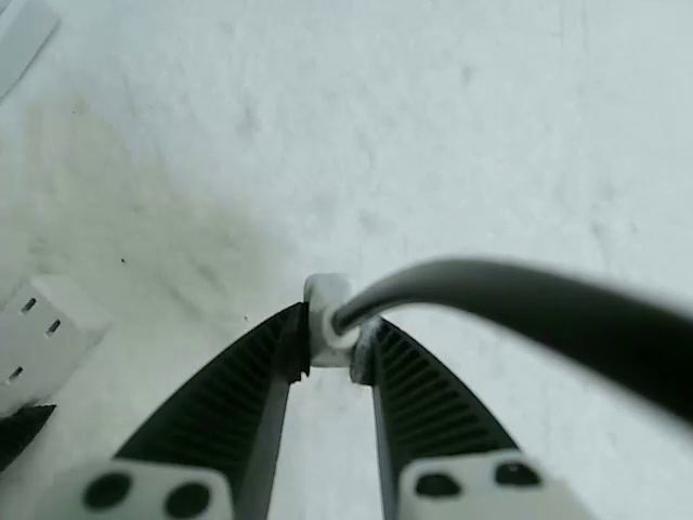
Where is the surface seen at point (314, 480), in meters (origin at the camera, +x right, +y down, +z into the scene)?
(-0.016, 0.084, 0.187)

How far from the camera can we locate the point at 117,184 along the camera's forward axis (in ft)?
0.638

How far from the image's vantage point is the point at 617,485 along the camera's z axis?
0.185m

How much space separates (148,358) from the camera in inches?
7.51

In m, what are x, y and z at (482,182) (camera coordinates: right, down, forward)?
(0.049, -0.031, 0.192)

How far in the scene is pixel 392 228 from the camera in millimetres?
191

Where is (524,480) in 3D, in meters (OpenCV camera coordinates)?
(0.026, 0.034, 0.076)

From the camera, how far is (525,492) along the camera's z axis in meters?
0.074

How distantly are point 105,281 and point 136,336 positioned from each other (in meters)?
0.025

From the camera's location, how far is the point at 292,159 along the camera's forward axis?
0.194 meters

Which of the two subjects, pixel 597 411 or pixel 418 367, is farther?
pixel 597 411

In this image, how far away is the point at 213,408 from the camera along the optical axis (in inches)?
3.75

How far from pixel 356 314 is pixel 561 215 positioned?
11.4 cm

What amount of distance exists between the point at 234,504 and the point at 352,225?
0.130 m

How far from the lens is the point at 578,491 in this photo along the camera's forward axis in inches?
7.27

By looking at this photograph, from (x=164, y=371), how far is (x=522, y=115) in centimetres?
17.2

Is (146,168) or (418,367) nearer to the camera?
(418,367)

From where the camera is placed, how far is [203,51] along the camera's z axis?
19.7 centimetres

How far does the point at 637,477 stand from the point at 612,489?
1.0 centimetres

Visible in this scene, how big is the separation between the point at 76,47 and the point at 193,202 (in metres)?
0.080
